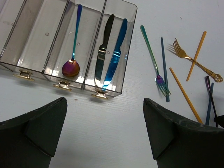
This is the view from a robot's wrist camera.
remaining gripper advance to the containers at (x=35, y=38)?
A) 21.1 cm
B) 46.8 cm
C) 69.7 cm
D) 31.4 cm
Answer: A
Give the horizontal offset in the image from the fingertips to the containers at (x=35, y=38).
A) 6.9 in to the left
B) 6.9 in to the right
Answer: A
